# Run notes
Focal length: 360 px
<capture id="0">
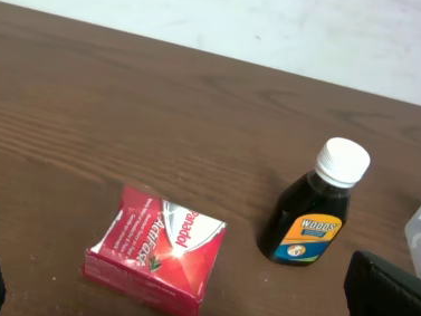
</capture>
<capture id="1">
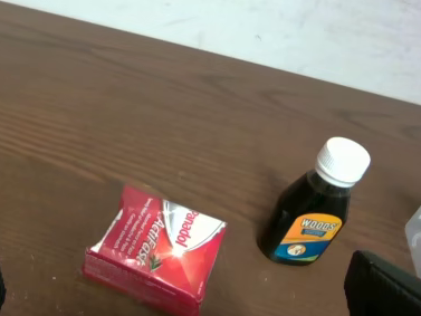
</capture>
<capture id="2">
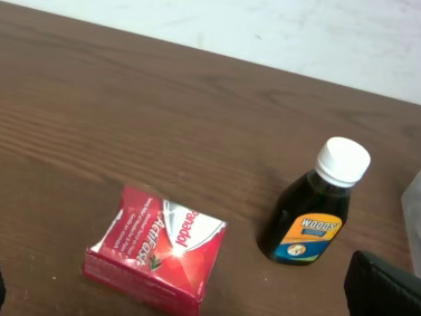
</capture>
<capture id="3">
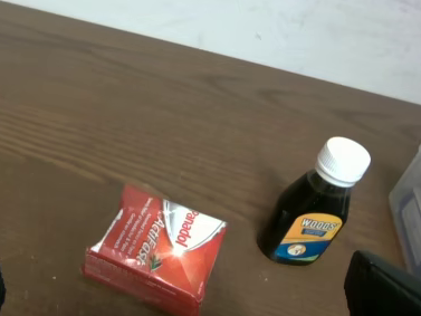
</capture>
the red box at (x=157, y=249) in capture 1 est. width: 0.076m
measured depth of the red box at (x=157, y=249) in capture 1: 0.247m
